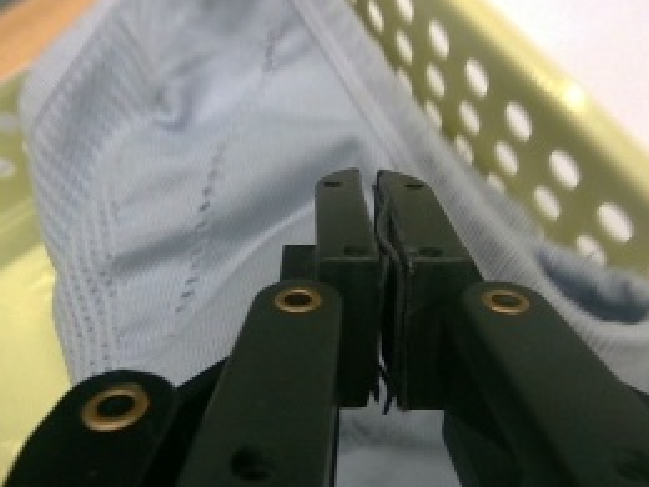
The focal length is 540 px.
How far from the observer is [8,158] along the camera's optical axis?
20.5 centimetres

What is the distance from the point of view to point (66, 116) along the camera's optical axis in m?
0.170

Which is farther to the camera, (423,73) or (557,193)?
(423,73)

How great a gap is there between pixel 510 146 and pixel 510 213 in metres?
0.017

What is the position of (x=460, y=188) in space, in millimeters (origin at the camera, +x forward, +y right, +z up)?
(129, 33, 13)

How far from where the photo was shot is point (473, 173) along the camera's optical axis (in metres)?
0.136

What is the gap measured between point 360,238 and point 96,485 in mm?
53

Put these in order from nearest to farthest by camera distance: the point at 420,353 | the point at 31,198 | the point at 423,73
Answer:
the point at 420,353
the point at 423,73
the point at 31,198

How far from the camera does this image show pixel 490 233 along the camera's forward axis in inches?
4.61

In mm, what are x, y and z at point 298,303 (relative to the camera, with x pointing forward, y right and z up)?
(80, -4, -9)

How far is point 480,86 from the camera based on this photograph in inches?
5.07

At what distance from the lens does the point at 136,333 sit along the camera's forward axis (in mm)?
158

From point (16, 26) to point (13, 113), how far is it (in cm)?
3.2

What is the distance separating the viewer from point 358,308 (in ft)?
0.277

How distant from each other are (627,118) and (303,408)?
0.598ft

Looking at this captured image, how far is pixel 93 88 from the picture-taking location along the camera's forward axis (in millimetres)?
170

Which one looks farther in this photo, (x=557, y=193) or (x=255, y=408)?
(x=557, y=193)

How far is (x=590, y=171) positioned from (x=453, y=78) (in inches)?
1.82

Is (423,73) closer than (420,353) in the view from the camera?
No

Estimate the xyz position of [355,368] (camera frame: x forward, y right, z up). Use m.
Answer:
(0.084, 0.005, -0.019)

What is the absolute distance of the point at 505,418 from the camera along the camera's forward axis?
62mm

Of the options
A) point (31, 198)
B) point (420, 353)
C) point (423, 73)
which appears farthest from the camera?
point (31, 198)

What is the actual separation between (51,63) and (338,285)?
0.137 meters
